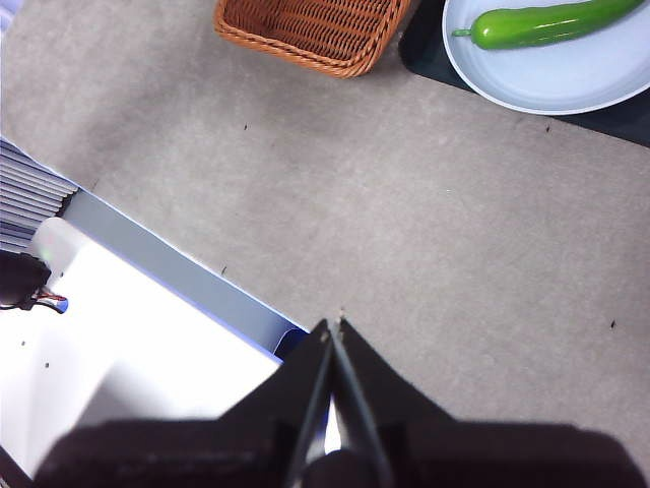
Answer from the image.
the camera and the spot at pixel (x=381, y=378) more than 5.1 centimetres apart? -> yes
Point to the plate. -> (x=568, y=76)
Could you estimate how far the spot at pixel (x=619, y=372) is from the camera? Round it. -> 33 centimetres
